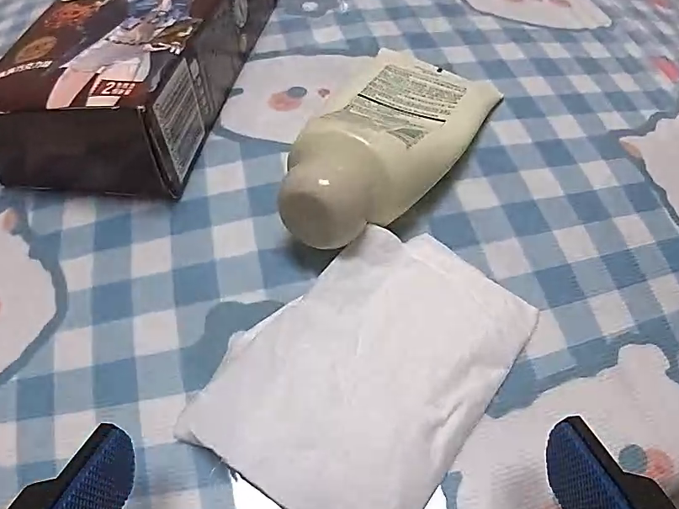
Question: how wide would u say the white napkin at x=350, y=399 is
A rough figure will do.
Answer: Just about 6 centimetres.

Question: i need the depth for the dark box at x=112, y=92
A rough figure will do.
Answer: 15 centimetres.

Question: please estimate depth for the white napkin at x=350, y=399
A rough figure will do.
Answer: Close to 13 centimetres.

